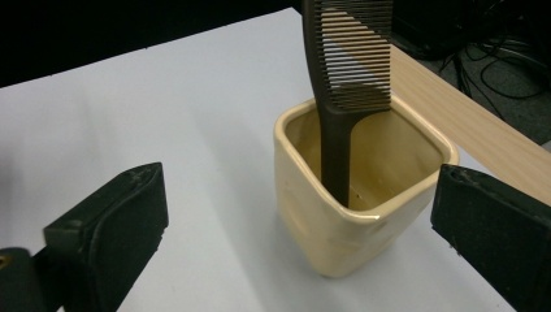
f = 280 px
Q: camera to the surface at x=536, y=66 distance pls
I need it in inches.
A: 53.0
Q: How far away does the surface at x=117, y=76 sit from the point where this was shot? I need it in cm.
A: 37.5
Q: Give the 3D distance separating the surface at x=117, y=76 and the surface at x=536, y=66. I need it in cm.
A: 178.1
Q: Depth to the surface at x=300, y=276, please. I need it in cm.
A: 21.6
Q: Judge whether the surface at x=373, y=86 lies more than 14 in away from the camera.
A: No.
